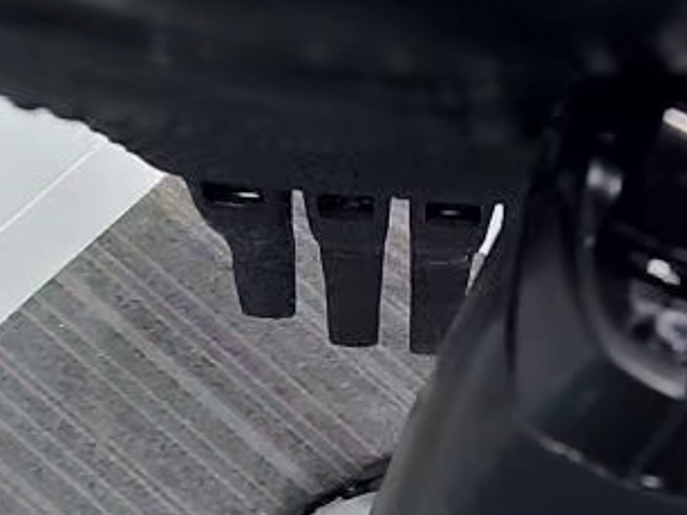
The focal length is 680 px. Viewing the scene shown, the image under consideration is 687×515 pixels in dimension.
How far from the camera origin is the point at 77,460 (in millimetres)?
631

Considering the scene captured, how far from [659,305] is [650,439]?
1.0 cm

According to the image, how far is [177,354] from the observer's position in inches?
25.81

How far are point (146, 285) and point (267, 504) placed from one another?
0.767ft

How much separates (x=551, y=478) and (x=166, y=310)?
644 mm

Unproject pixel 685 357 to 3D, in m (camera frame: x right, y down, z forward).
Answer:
(0.025, 0.007, 0.046)

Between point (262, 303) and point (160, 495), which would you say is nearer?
point (262, 303)

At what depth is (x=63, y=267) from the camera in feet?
2.23

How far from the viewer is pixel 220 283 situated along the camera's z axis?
0.67 m

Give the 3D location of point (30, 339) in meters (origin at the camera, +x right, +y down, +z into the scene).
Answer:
(-0.279, 0.078, 0.670)

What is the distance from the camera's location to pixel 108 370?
2.150 ft

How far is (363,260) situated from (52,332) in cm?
59.1

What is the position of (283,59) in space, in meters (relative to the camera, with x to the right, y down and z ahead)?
(-0.004, -0.014, 0.055)

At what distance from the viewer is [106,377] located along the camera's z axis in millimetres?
653

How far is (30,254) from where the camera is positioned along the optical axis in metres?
0.64

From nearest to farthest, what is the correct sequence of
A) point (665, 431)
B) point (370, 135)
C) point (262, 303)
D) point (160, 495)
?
point (665, 431)
point (370, 135)
point (262, 303)
point (160, 495)

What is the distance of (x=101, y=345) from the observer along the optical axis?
66.3 centimetres

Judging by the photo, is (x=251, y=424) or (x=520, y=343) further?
(x=251, y=424)

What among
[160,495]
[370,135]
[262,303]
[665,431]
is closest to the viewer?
[665,431]

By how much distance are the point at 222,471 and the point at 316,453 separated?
0.275ft

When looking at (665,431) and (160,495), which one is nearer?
(665,431)

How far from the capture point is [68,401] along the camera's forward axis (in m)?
0.65

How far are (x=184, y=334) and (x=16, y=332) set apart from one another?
146 mm
